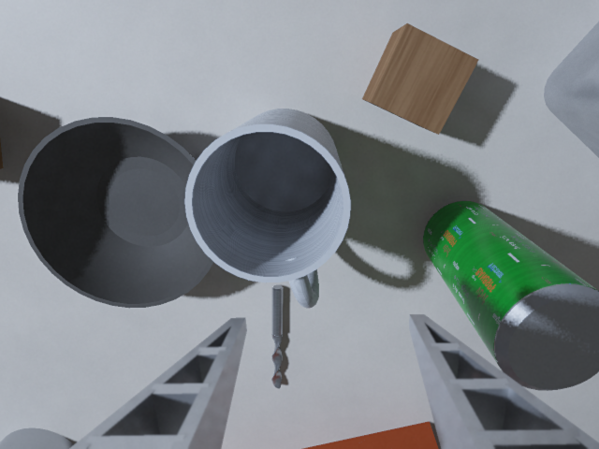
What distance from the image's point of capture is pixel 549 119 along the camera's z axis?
0.877 feet

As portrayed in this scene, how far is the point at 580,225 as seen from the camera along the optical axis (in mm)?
290

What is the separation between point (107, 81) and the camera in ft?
0.890

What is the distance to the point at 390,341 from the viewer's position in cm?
32.7

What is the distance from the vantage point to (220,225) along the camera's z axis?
216mm

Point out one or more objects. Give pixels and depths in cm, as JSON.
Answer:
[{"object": "bowl", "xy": [112, 212], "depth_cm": 29.6}, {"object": "can", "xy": [521, 299], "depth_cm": 16.8}, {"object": "mug", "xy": [270, 201], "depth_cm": 28.9}, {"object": "block", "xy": [419, 78], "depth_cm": 22.2}]

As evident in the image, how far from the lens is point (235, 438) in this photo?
364 millimetres

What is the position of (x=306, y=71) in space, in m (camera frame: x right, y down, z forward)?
(0.005, -0.097, 0.264)

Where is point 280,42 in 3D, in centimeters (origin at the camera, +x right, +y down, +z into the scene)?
(-1.2, -11.3, 25.9)

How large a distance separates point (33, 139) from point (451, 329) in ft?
1.083

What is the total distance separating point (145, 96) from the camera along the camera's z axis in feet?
0.897

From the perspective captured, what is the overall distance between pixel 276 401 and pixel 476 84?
287 millimetres

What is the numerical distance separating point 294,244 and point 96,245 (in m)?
0.152

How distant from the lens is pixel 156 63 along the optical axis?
26.6 cm

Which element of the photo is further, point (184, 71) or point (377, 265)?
point (377, 265)

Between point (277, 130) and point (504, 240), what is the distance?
5.18 inches
